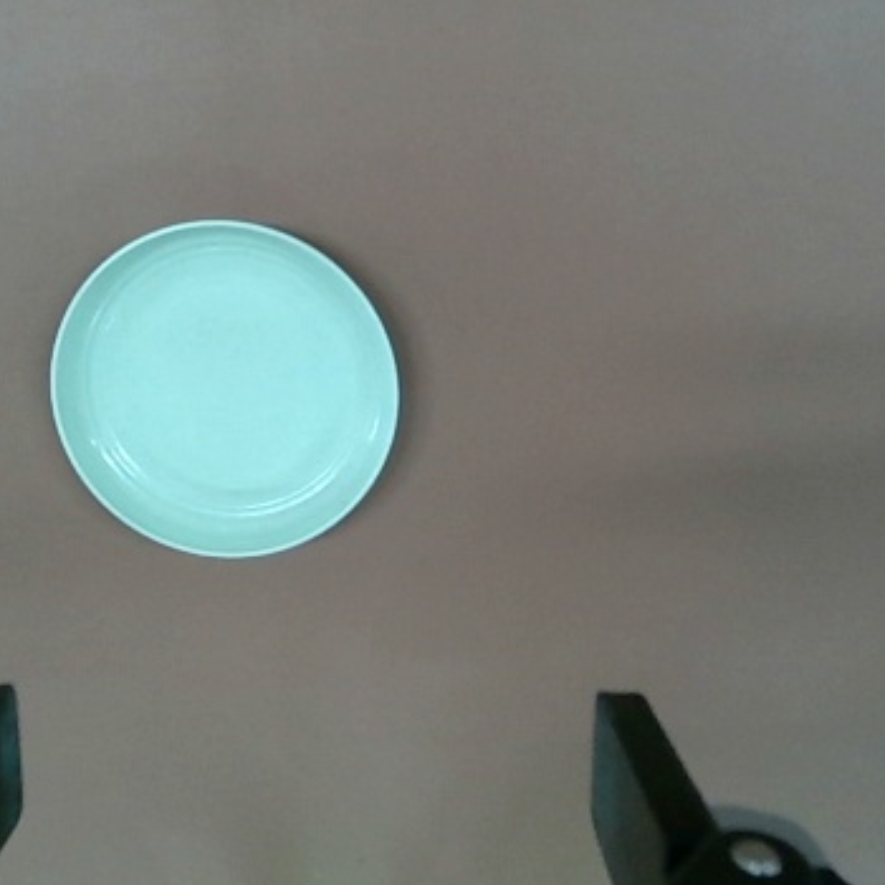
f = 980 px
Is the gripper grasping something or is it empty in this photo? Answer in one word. Empty
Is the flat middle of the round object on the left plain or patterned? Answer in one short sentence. It is plain, with no printed pattern.
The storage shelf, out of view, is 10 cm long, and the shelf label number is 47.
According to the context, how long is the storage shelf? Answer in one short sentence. The storage shelf is 10 cm long.
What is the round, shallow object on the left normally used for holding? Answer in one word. Food
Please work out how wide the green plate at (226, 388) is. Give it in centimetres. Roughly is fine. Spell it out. Twenty centimetres.
